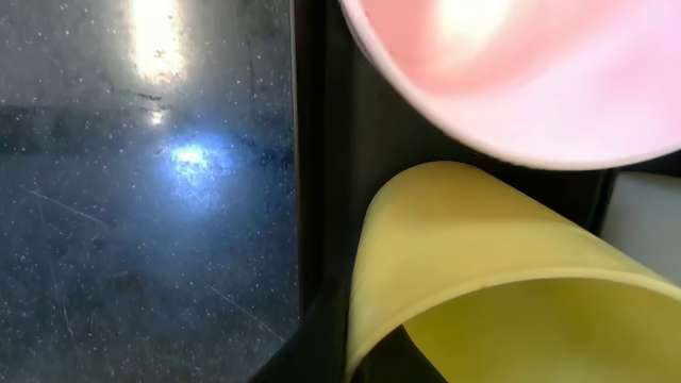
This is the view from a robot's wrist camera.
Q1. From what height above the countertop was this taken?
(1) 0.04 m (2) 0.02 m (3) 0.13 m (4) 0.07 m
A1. (3)

